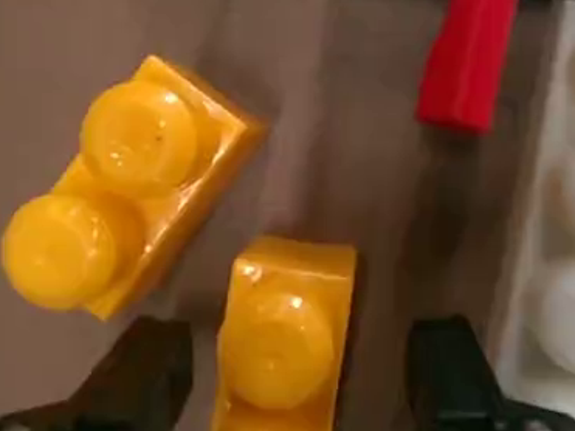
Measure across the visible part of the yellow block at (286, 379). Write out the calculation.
Actual size ≈ 2.9 cm
Edges: (216, 371), (338, 385)
Size in the image = sqrt((338 - 216)^2 + (385 - 371)^2) = 123 px
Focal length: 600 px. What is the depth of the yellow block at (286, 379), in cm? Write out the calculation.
Distance = focal length * actual size / size in the image = 600 * 2.9 / 123 = 14.1 cm
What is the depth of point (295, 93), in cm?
18.4
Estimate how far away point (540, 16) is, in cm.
18.0
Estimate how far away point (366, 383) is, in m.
0.185
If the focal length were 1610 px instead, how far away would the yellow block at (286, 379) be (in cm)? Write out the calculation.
Distance = focal length * actual size / size in the image = 1610 * 2.9 / 123 = 38.0 cm
